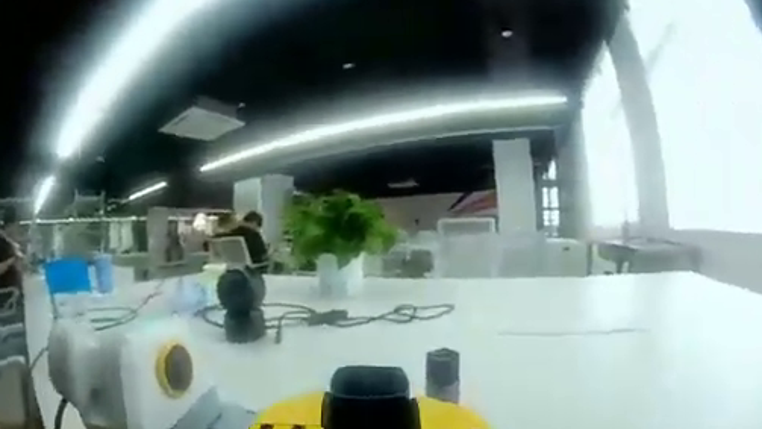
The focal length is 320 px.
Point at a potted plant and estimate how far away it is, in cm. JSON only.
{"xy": [337, 226], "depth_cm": 86.7}
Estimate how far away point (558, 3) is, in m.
1.763
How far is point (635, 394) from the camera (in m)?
0.238
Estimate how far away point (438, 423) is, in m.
0.083
